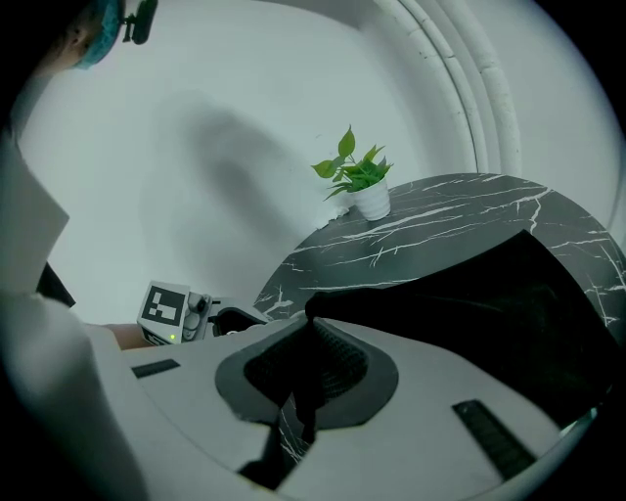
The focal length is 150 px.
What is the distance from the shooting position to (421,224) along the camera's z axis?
0.272 meters

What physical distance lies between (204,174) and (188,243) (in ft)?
0.737

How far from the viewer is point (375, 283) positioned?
232mm

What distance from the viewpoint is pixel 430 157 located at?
62.2cm

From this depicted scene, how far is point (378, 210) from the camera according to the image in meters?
0.359

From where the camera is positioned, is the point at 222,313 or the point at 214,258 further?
the point at 214,258

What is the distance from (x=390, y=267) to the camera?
0.780ft

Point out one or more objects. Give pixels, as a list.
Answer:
- bag (469, 303)

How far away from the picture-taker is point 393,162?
1.906 feet

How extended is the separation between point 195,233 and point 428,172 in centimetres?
114.7

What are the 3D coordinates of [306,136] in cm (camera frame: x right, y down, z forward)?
(-2.2, -38.5, 43.8)

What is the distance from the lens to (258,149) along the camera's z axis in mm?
403

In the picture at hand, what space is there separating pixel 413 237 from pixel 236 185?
1.630 ft

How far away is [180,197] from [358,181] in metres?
0.519

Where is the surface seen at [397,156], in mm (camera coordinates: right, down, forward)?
(399, -437, 579)

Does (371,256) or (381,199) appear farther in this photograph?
(381,199)

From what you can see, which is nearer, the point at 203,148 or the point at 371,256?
the point at 371,256

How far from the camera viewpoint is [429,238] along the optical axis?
0.232 m
